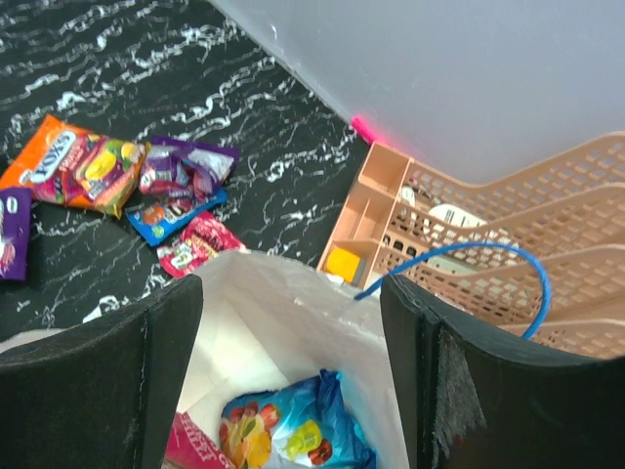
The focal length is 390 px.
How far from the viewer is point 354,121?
2.324 ft

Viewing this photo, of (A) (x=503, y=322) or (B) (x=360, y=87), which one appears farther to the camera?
(B) (x=360, y=87)

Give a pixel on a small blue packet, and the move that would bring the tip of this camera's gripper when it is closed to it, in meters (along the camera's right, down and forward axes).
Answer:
(171, 217), offset (-0.192, -0.046, 0.390)

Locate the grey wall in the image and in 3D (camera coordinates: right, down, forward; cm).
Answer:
(440, 67), at (18.7, -25.0, 56.0)

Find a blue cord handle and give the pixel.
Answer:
(439, 251)

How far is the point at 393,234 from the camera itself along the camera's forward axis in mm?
626

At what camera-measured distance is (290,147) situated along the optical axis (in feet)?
2.17

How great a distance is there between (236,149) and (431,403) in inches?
22.71

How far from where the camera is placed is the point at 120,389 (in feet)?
0.27

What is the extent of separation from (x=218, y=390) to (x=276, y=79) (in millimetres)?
548

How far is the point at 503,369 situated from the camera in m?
0.06

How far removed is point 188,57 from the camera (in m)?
0.70

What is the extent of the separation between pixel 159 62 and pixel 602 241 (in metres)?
0.74

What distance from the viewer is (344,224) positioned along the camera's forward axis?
0.60 meters

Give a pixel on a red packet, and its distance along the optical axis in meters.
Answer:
[197,243], 0.544 meters

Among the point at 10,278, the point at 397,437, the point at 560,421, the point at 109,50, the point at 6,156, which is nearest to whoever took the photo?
the point at 560,421

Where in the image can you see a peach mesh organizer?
(507, 215)

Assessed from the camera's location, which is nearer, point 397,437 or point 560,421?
point 560,421

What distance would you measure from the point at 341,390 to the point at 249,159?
1.278 ft

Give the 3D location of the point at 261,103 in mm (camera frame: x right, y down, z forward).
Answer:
(-93, -242, 688)

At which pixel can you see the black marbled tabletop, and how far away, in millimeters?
(117, 58), 660 millimeters

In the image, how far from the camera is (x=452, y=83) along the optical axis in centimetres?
56.2

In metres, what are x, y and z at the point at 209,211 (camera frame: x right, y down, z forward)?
(-0.157, -0.040, 0.580)
